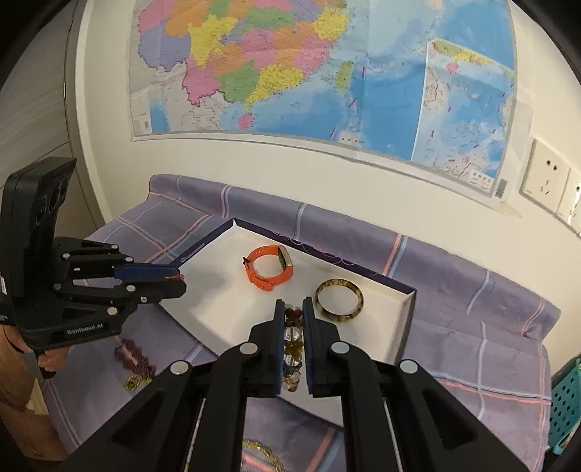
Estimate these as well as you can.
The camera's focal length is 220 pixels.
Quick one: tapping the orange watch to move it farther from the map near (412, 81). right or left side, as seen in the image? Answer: right
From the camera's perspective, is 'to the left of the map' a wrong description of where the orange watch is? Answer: no
